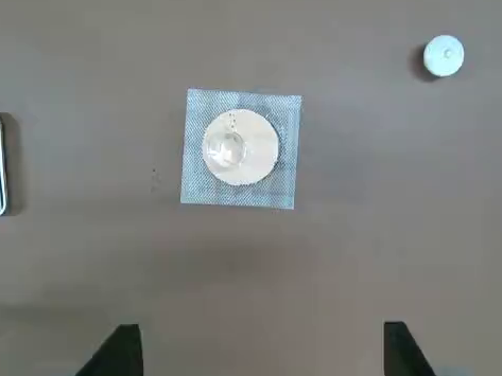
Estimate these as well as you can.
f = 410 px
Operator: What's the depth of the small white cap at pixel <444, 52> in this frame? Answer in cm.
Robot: 53.1
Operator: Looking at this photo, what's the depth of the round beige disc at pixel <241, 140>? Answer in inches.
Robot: 17.5
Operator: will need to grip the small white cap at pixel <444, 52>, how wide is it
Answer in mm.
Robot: 52
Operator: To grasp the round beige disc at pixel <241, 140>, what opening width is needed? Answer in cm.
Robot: 8.3
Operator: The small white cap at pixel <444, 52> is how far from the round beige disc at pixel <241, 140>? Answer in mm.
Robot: 294
